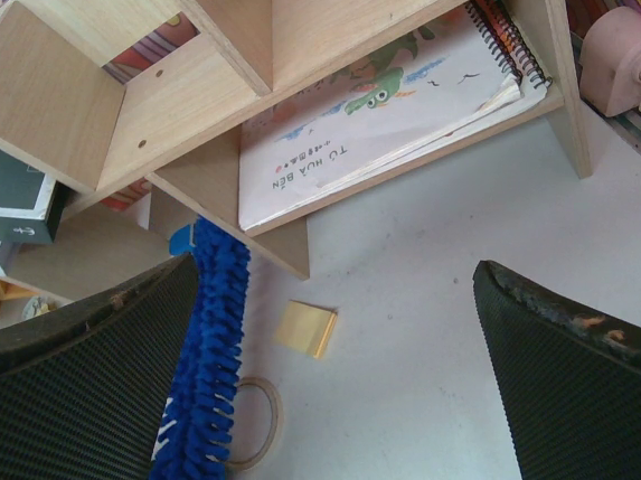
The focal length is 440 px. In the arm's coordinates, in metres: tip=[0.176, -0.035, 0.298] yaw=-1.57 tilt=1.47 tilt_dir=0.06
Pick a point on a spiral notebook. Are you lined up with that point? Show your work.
Spiral notebook: pixel (461, 72)
Where the gripper would land if it went straight down: (512, 409)
Error right in the picture ≈ 0.033 m, ignoring height (the point only appears left of the landing spot because of the viewpoint)
Error up in the picture ≈ 0.243 m
Picture right, in the arm's axes = (cos(yaw), sin(yaw)) = (cos(-1.57), sin(-1.57)) = (0.001, -1.000)
Picture up, in the arm's axes = (-sin(yaw), cos(yaw)) = (1.000, 0.001)
Move = error right × picture right + error up × picture up = 0.033 × (0.001, -1.000) + 0.243 × (1.000, 0.001) = (0.243, -0.033) m
New position = tip + move = (0.176, -0.035) + (0.243, -0.033) = (0.419, -0.068) m
Distance to move = √(0.243² + (-0.033)²) = 0.245 m
Lined up (within 0.02 m)? 0.245 ≥ 0.02, so no
